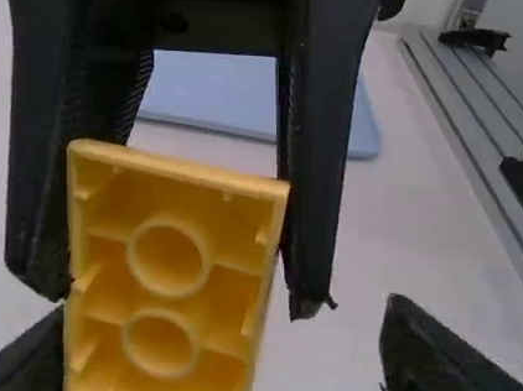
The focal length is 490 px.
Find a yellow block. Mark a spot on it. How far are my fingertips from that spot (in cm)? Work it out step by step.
Where the fingertips would meet: pixel (232, 324), depth ≈ 9.5 cm
Yellow block: pixel (164, 295), depth ≈ 7.3 cm
Forward = object depth - fingertip depth = 7.3 - 9.5 = -2.2 cm
Right of the fingertips ≈ -1.0 cm
Down from the fingertips ≈ -1.3 cm
Total distance = √(forward² + right² + down²) = √((-2.2)² + (-1.0)² + (-1.3)²) = 2.7 cm
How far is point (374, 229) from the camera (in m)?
0.45
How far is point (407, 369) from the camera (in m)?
0.08
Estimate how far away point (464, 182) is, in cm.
53.8
